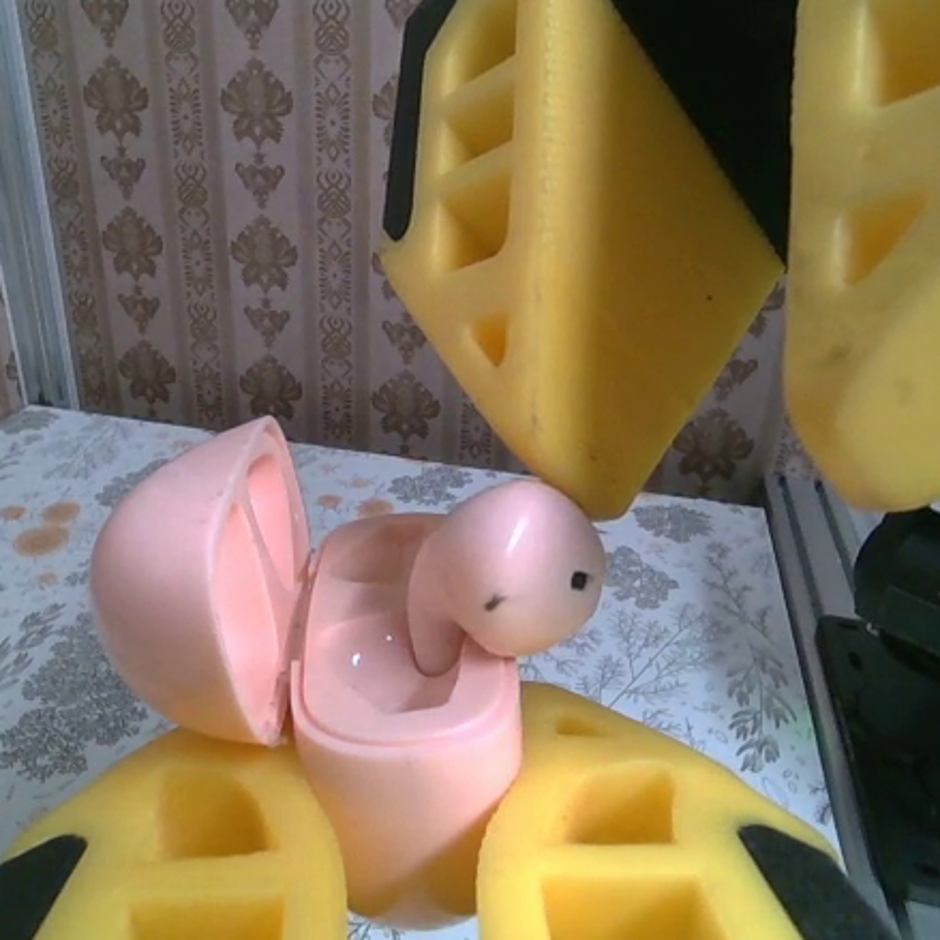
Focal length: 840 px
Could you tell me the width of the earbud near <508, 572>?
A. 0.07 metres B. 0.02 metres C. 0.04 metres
B.
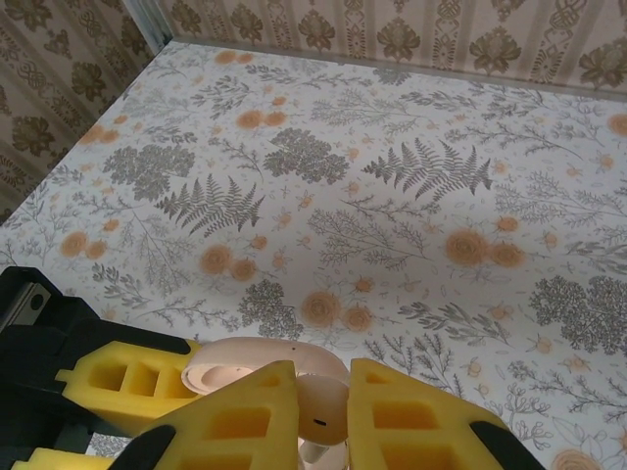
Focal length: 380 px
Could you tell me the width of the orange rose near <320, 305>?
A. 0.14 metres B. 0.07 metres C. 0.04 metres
C.
